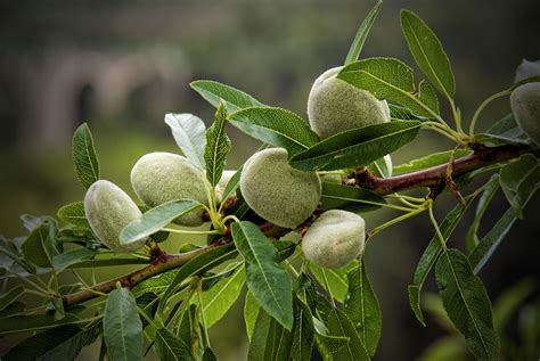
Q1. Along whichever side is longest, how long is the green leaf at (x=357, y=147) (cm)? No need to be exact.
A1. 5

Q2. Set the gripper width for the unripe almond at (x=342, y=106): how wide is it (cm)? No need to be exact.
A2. 3

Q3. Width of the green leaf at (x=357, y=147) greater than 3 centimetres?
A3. No

